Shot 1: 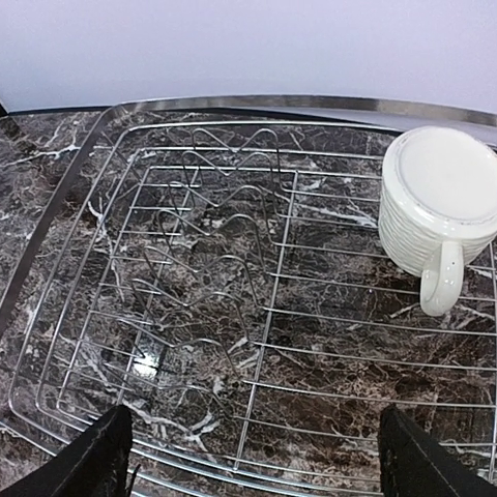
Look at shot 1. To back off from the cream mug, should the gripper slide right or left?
left

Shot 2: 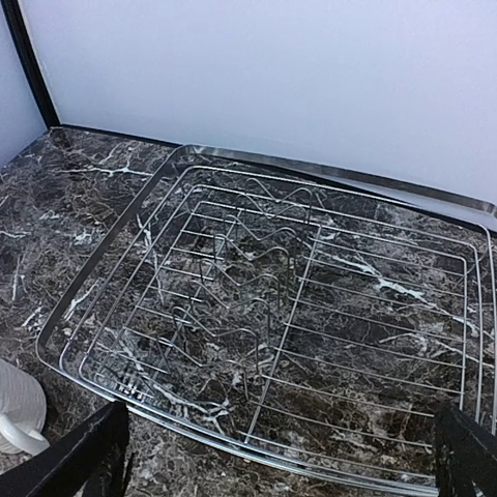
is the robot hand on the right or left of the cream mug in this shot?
right

